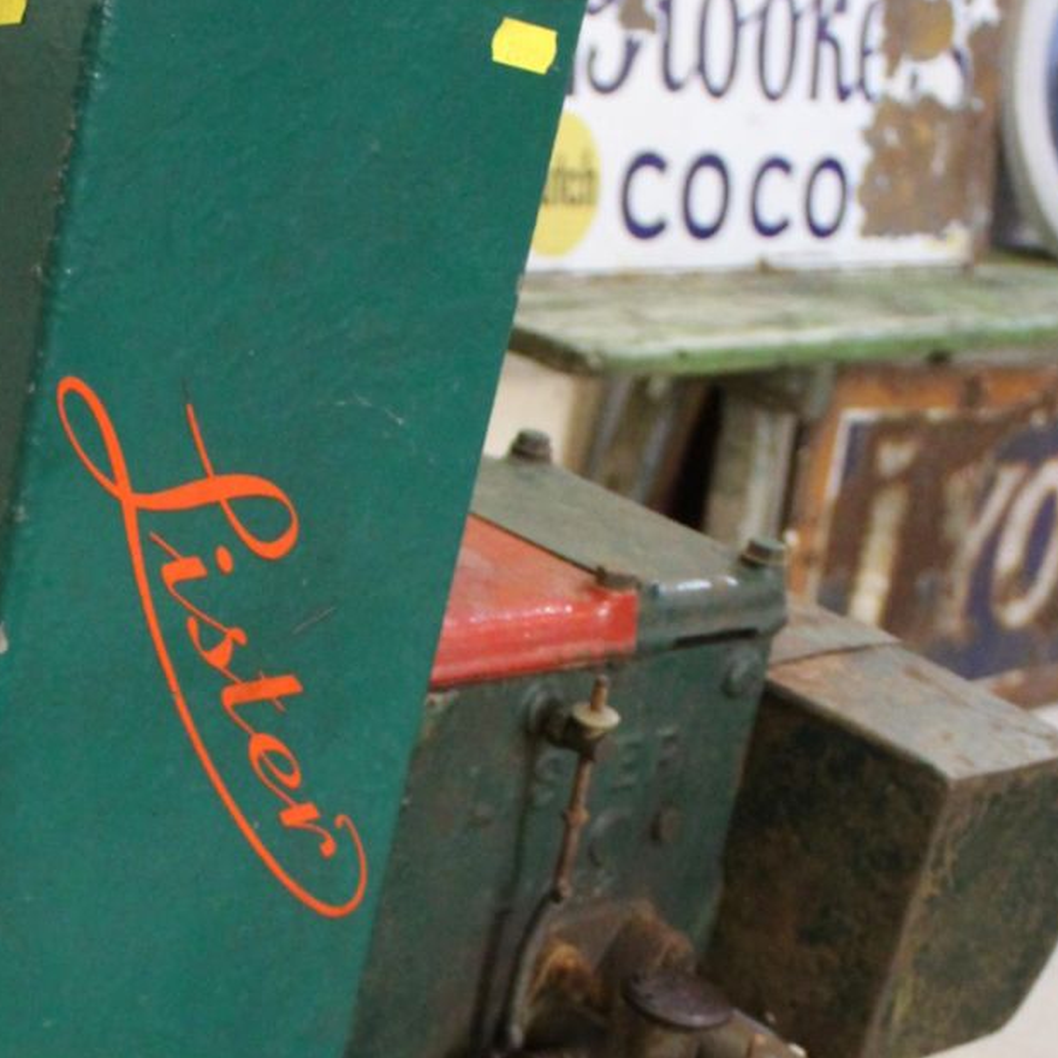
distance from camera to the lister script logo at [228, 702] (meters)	1.41
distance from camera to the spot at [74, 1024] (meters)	1.44
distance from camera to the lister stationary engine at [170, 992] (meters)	1.46
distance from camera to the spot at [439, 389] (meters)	1.41
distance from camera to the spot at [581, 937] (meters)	1.70
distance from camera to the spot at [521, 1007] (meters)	1.68
